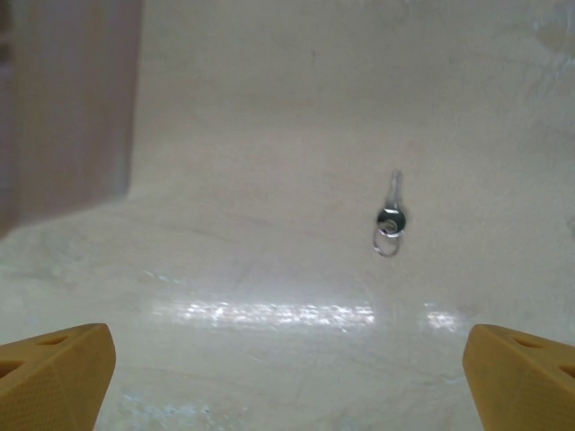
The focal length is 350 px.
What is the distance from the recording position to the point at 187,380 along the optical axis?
21.1 cm

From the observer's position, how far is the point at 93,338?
8.7 cm

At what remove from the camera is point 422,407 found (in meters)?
0.19

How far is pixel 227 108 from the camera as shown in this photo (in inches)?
6.73

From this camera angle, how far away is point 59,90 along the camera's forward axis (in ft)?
0.43

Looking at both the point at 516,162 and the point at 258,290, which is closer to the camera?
the point at 516,162

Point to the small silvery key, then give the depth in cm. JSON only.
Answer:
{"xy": [391, 215], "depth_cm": 16.8}

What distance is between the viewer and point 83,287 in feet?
0.69

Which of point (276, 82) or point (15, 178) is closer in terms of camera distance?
point (15, 178)

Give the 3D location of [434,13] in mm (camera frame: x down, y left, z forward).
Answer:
(-85, -61, 147)

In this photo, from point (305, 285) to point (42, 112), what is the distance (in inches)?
5.32

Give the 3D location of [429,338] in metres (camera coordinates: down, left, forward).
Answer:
(0.063, -0.072, 0.178)

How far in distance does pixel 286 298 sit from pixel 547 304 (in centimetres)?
12.6

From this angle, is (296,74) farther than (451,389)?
No

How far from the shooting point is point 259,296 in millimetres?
190

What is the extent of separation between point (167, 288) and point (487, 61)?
0.636 feet

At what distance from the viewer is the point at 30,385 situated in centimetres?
6.7

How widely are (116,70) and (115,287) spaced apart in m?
0.12
